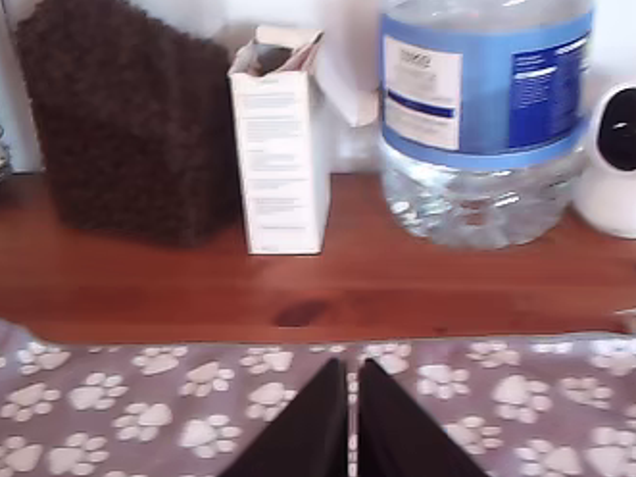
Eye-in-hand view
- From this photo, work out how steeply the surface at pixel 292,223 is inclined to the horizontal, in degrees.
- 89°.
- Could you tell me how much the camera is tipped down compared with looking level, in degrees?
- 31°.
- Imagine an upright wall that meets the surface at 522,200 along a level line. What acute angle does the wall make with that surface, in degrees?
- 12°.
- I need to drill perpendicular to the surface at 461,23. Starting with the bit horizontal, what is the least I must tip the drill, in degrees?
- 28°.
